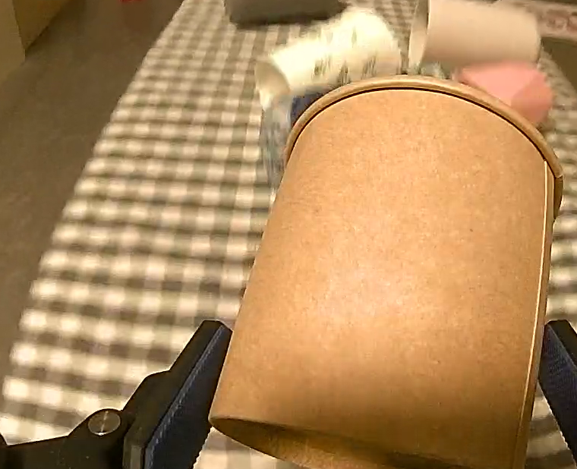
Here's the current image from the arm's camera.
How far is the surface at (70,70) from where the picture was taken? 1300mm
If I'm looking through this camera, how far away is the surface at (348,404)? 71mm
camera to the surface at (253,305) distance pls 90mm
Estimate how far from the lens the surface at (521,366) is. 79mm
